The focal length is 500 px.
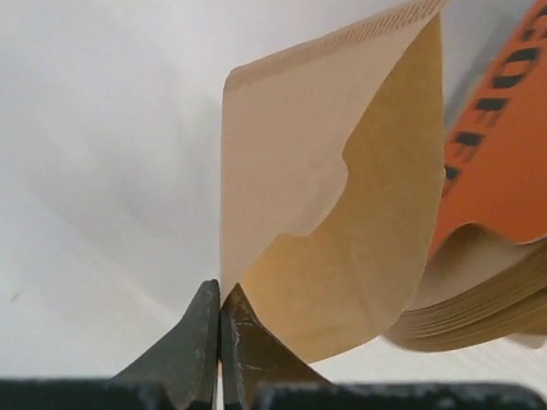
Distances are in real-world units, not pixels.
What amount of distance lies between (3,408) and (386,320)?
13.0 cm

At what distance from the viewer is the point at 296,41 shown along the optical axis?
0.24 metres

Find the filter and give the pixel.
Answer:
[325,177]

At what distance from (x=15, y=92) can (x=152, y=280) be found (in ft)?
0.41

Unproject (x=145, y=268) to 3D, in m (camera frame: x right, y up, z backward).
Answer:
(-0.067, -0.033, -0.255)

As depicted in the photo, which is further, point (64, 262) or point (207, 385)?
point (64, 262)

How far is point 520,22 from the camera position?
0.22 metres

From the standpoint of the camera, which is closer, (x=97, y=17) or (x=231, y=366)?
(x=231, y=366)

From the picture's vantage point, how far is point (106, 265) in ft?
0.84

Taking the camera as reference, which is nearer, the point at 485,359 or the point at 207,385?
the point at 207,385

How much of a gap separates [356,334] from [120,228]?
0.15 metres

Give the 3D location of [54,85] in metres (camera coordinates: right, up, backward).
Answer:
(-0.115, 0.063, -0.255)

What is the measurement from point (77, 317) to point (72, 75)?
0.13 m

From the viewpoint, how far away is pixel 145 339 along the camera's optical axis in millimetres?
258

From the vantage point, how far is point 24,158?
259 mm

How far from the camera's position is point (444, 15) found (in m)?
0.23

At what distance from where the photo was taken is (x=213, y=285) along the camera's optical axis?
0.14m

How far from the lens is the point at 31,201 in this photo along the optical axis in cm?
26.0
